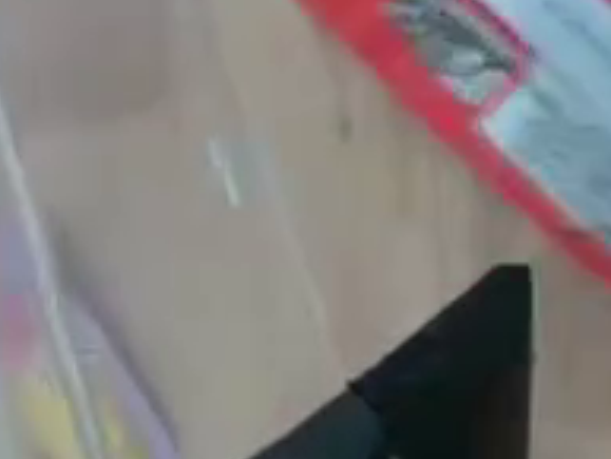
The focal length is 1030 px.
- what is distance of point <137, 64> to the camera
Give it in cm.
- Roughly 24 cm from the viewpoint.
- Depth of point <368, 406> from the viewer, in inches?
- 3 in or so.
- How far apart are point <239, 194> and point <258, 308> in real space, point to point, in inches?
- Roughly 1 in.
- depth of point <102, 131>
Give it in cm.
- Estimated at 24 cm.
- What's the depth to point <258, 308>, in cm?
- It's 22 cm away.
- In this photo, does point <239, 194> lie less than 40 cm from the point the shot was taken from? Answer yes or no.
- yes
